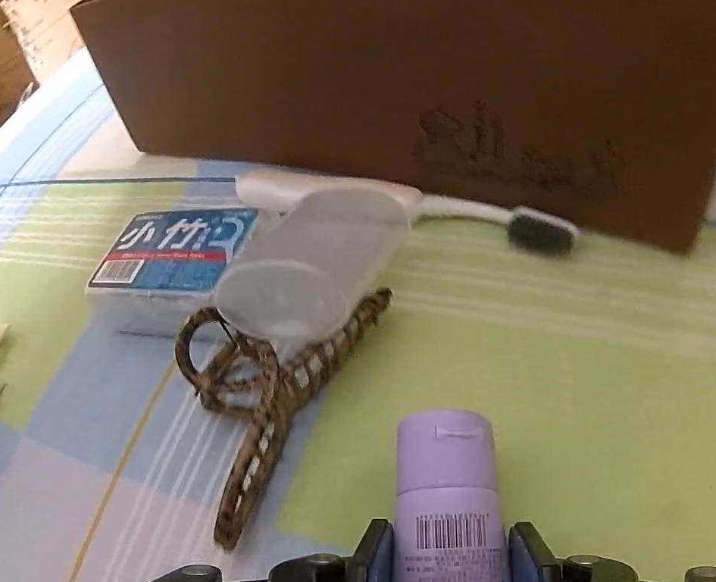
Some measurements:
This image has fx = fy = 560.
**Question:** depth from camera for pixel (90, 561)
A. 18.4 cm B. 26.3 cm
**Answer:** A. 18.4 cm

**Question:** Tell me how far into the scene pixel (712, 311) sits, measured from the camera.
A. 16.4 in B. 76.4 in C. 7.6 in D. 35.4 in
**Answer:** C. 7.6 in

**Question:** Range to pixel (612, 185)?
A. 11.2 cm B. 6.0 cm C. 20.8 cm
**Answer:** C. 20.8 cm

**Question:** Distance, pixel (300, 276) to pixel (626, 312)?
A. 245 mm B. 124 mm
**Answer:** B. 124 mm

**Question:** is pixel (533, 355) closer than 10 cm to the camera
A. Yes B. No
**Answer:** B. No

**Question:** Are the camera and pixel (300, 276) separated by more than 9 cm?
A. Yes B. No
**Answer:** A. Yes

